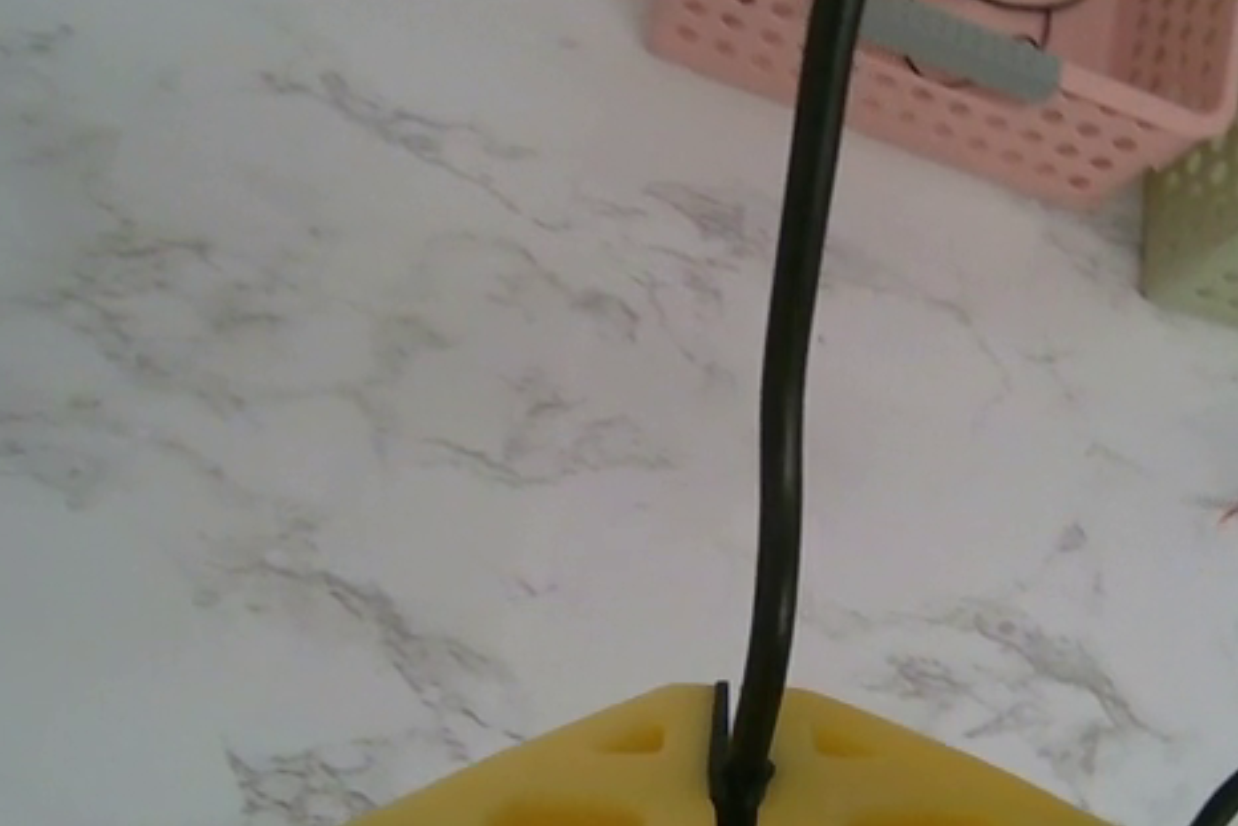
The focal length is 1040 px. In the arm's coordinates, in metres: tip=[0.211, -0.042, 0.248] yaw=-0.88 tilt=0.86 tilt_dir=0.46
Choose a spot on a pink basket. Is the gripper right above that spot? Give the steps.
Pink basket: pixel (1026, 152)
Spot straight below the gripper: (537, 761)
Offset right in the picture ~ 0.166 m
Offset up in the picture ~ 0.222 m
Picture right, in the arm's axes = (cos(yaw), sin(yaw)) = (cos(-0.88), sin(-0.88)) = (0.637, -0.771)
Picture up, in the arm's axes = (-sin(yaw), cos(yaw)) = (0.771, 0.637)
Move = offset right * picture right + offset up * picture up = 0.166 * (0.637, -0.771) + 0.222 * (0.771, 0.637) = (0.277, 0.013) m
Target = tip + move = (0.211, -0.042) + (0.277, 0.013) = (0.488, -0.029) m
Length of the move = sqrt(0.277**2 + 0.013**2) = 0.277 m
Lined up (within 0.02 m)? 0.277 >= 0.02, so no
